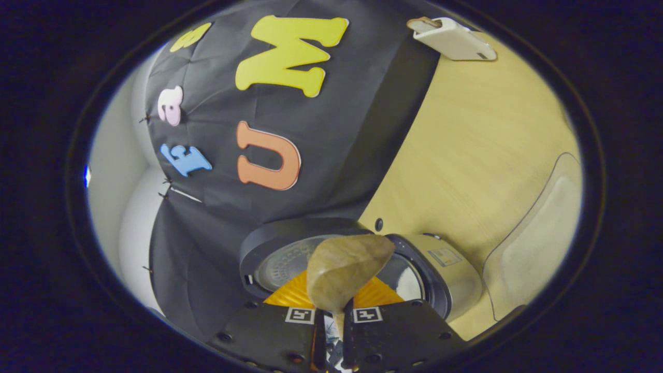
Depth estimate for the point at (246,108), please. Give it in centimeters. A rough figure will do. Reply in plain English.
The depth of the point at (246,108) is 46 centimeters.
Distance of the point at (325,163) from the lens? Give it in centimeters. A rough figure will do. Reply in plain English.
The camera is separated from the point at (325,163) by 64 centimeters.
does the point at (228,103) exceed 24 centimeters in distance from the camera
Yes
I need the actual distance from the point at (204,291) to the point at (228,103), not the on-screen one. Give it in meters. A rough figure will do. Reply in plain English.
Between the point at (204,291) and the point at (228,103), the distance is 1.17 meters.
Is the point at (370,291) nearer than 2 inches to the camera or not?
No
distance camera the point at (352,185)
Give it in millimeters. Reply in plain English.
Seen from the camera, the point at (352,185) lies at a depth of 747 millimeters.
